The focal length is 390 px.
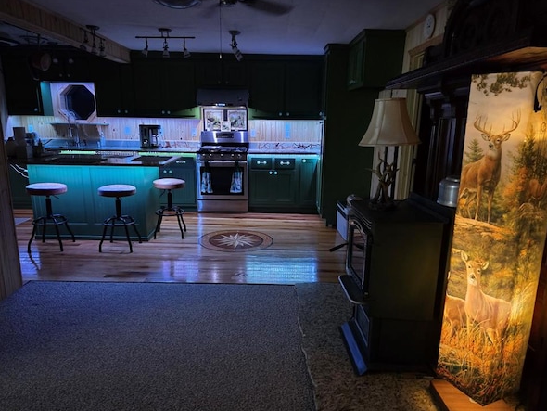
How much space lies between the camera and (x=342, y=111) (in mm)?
5194

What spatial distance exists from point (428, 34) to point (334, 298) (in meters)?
2.43

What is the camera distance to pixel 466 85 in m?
2.01

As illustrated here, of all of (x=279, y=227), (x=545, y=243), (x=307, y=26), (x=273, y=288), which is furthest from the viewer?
(x=279, y=227)

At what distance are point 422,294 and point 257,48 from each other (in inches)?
177

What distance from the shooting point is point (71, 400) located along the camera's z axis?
77.0 inches

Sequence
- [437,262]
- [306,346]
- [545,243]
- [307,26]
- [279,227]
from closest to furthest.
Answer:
[545,243]
[437,262]
[306,346]
[307,26]
[279,227]

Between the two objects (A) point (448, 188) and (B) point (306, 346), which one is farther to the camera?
(B) point (306, 346)

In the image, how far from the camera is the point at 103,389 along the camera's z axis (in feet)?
6.71

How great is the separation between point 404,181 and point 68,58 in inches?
207

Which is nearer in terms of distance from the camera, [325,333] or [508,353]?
[508,353]

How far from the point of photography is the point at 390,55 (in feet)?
13.8

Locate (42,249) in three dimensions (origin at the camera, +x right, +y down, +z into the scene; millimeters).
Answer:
(-2565, 484, 4240)

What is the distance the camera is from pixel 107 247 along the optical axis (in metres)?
4.32

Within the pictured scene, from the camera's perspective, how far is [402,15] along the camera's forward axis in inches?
139

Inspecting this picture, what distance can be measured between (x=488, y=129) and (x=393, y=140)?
57cm

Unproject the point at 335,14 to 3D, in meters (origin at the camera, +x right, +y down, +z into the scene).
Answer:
(0.57, -1.76, 3.60)

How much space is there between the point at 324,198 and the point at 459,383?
367 centimetres

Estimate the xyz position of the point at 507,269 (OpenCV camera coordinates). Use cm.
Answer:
(102, 28, 169)

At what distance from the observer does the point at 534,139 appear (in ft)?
5.17

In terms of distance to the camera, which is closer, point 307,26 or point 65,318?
point 65,318

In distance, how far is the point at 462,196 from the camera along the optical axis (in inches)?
70.8

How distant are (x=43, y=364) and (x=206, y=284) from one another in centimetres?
140
